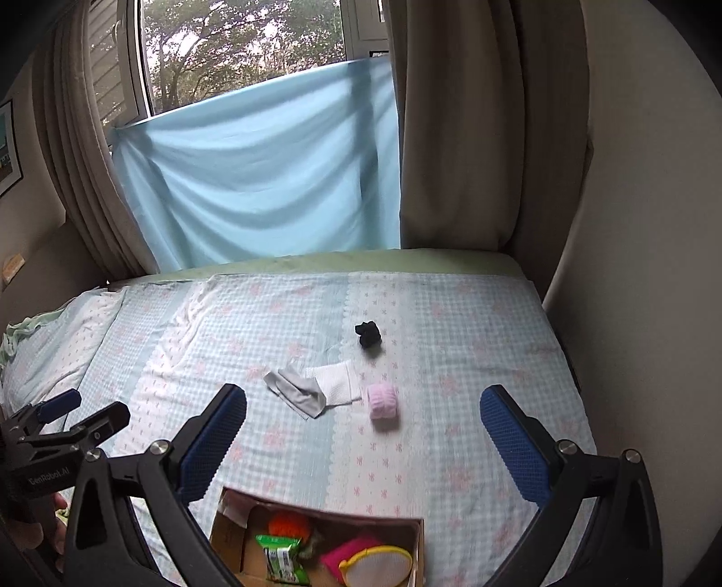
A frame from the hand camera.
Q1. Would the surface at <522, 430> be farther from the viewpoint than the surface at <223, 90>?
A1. no

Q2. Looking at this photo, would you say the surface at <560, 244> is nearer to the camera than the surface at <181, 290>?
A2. yes

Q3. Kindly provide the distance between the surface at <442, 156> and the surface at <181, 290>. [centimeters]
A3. 96.8 cm

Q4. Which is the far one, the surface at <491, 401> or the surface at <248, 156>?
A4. the surface at <248, 156>

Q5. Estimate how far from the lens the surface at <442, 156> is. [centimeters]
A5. 65.6 cm

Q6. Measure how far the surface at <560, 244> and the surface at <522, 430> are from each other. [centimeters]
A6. 90.9 cm

